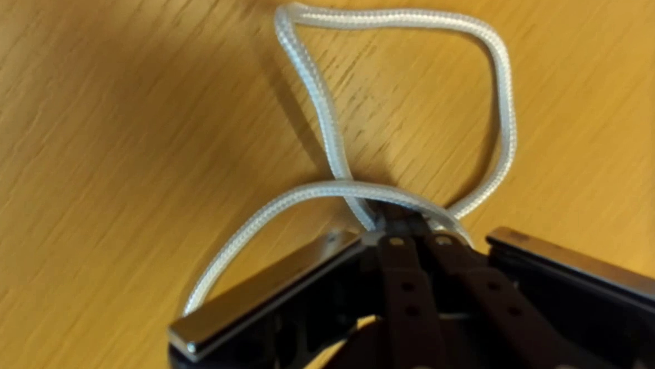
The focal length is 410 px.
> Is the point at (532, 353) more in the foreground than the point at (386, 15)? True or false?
true
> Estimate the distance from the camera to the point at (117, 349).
6.3 inches
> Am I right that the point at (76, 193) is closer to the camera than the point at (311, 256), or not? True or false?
false
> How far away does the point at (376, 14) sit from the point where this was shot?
6.0 inches
